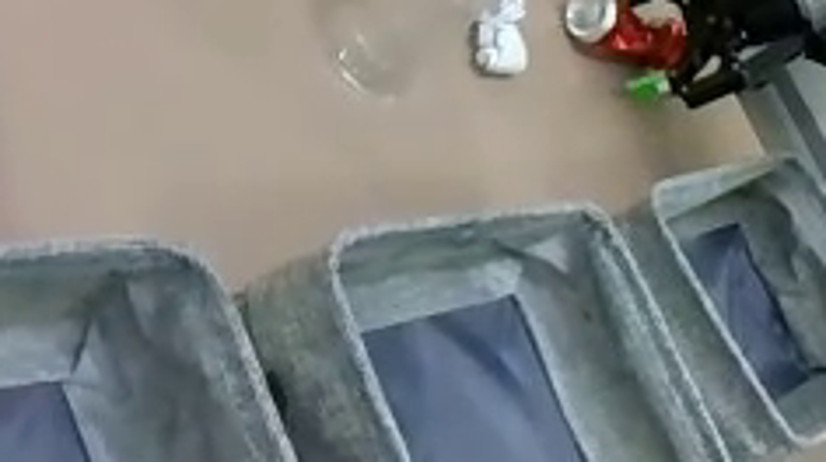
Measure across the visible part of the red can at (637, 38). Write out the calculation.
Actual size ≈ 11.6 cm
Endpoints: (565, 7), (684, 58)
Size in pixels = √((684 - 565)² + (58 - 7)²) = 129 px
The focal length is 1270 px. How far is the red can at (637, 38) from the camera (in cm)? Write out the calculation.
Depth = focal length · actual size / size in pixels = 1270 · 11.6 / 129 = 114.2 cm
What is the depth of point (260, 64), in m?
0.774
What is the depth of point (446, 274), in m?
0.775
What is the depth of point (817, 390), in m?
1.060
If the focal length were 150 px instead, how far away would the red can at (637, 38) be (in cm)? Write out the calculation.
Depth = focal length · actual size / size in pixels = 150 · 11.6 / 129 = 13.5 cm
